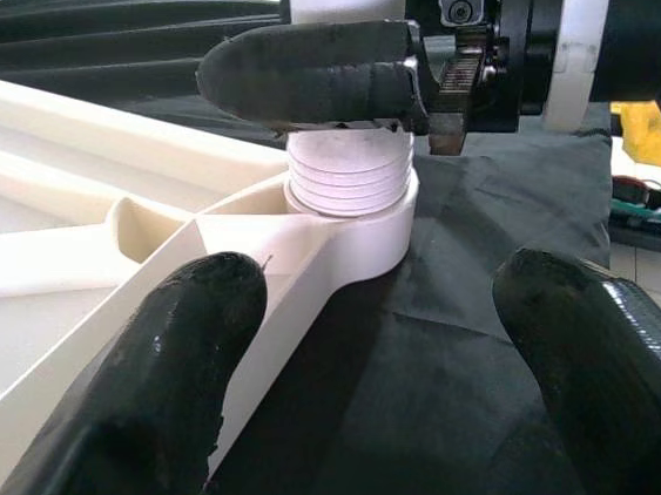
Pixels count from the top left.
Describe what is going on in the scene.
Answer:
Black gripper fingers surround a white plastic frame with raised ribs. A white cylindrical piece with ridges around it sits in a round opening at the frame's corner, with another black finger-like part next to it. Dark material lies around and behind the frame, and some colorful items are partly visible at the right edge.
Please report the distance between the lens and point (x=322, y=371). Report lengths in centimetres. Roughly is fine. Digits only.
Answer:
18
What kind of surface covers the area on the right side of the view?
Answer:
A dark, wrinkled cloth or sheet
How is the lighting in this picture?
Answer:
The light is bright enough to wash out parts of the white plastic, while the black parts look quite dark with some shiny highlights.
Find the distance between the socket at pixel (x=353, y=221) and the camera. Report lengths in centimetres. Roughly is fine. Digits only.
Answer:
19
